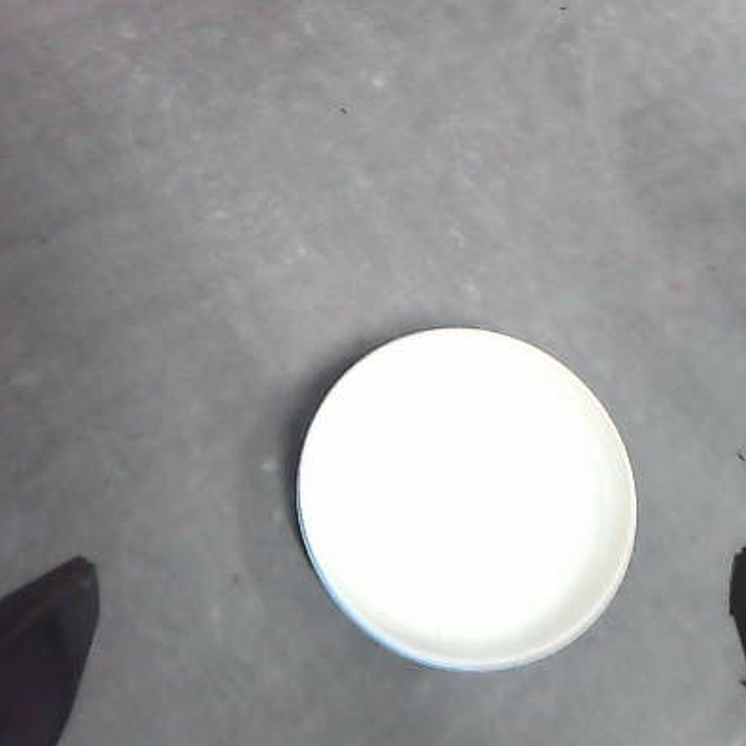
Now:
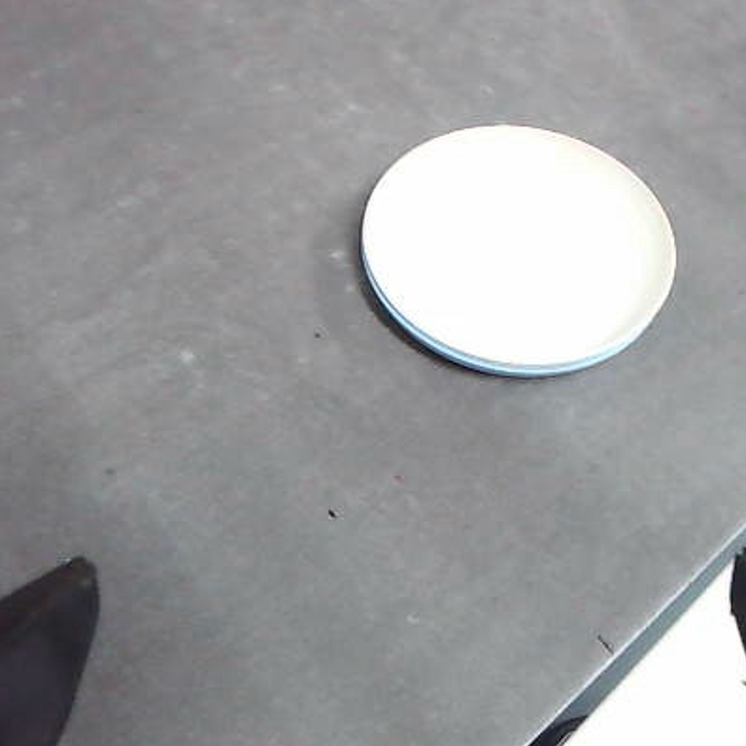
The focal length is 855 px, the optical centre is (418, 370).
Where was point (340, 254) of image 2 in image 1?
[271, 465]
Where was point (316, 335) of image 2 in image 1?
[233, 579]
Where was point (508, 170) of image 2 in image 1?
[469, 371]
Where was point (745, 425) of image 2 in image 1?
[673, 713]
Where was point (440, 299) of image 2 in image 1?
[377, 549]
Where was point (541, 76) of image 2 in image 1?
[519, 221]
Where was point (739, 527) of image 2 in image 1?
out of view
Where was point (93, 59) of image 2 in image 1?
out of view
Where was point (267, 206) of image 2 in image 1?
[191, 392]
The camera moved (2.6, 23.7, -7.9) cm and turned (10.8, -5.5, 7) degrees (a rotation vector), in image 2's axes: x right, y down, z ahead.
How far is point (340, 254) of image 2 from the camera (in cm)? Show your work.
In image 1: (271, 465)
Lens distortion: small
Corrected for the turn = (271, 465) rotated by (-10.8, 5.5, -7) degrees = (373, 644)
Parallax in y = 644 - 254 = 390 px
Pixels from centre = 644 - 370 = 274 px
Depth = (focal length * move down - pixels from centre * move ahead) / parallax = (855 * 23.7 - 274 * (-7.9)) / 390 = (20263.5 - (-2164.6)) / 390 = 22428.1 / 390 = 57.5 cm
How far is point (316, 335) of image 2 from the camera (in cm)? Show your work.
In image 1: (233, 579)
Lens distortion: small
Corrected for the turn = (233, 579) rotated by (-10.8, 5.5, -7) degrees = (346, 773)
Parallax in y = 773 - 335 = 438 px
Pixels from centre = 773 - 370 = 403 px
Depth = (focal length * move down - pixels from centre * move ahead) / parallax = (855 * 23.7 - 403 * (-7.9)) / 438 = (20263.5 - (-3183.7)) / 438 = 23447.2 / 438 = 53.5 cm
